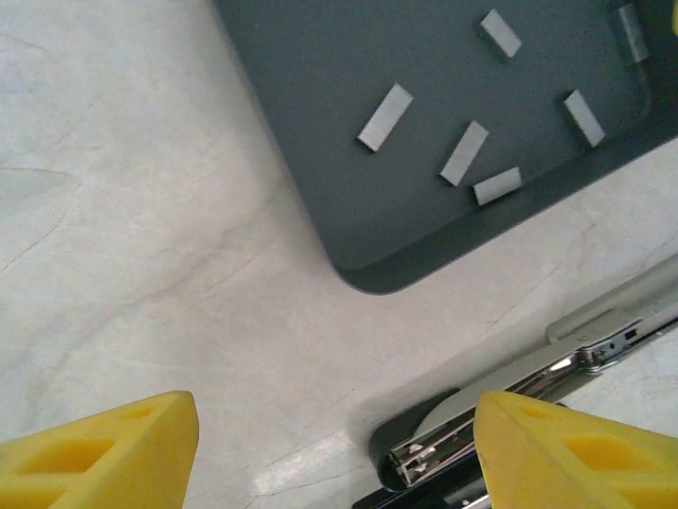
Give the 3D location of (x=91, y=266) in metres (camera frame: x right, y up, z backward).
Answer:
(-0.110, -0.005, -0.188)

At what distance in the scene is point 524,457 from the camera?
0.07 m

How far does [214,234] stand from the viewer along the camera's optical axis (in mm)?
203

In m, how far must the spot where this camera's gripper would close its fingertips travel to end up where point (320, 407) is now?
0.14

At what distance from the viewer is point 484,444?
88 mm

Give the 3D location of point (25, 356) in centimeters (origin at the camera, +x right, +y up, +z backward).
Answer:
(-13.6, -4.5, -18.2)

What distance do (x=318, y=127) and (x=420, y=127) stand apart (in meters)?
0.06

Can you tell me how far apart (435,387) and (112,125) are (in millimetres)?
217

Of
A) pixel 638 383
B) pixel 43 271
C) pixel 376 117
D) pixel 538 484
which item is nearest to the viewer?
pixel 538 484

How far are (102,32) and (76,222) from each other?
0.09 metres

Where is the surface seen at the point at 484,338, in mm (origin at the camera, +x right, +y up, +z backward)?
(92, -50, -251)

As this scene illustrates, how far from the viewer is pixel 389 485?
0.21 m

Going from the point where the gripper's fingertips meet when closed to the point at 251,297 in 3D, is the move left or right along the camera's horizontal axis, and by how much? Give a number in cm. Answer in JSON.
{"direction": "left", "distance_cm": 4.2}

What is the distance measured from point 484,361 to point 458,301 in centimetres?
4.2

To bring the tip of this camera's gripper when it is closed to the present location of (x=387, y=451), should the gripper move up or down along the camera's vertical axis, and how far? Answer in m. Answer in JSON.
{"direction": "down", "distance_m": 0.064}

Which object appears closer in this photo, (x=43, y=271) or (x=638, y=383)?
(x=43, y=271)

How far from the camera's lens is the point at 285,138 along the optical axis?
0.683 ft

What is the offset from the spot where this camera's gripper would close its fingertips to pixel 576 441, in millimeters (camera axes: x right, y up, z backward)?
(40, 4, 24)

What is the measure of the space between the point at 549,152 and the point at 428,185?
87 mm

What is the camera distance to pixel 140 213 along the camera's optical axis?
0.19 meters

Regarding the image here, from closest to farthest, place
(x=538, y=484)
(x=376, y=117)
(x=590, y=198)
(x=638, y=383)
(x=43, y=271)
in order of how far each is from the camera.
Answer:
(x=538, y=484), (x=43, y=271), (x=376, y=117), (x=590, y=198), (x=638, y=383)

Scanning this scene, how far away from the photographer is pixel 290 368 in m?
0.22

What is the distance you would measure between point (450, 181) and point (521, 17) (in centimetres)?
11.2

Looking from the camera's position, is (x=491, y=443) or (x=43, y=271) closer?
(x=491, y=443)

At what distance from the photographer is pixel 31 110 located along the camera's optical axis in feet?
0.58

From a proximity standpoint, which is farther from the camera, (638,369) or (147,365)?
(638,369)

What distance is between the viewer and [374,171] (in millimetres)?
223
